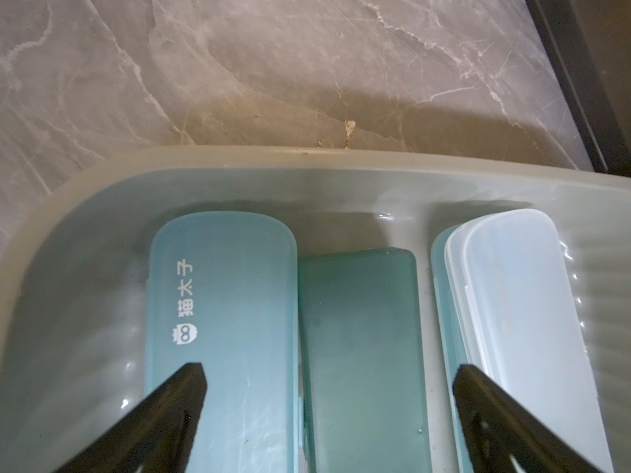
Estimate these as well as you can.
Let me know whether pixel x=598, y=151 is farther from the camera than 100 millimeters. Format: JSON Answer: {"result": true}
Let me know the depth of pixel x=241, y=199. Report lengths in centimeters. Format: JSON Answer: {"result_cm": 14}
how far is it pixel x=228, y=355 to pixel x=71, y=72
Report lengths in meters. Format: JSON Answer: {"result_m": 0.17}
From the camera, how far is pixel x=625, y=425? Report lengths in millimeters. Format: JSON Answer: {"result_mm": 187}
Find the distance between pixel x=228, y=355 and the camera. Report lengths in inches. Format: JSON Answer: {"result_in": 5}
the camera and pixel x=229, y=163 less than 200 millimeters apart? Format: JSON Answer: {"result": true}
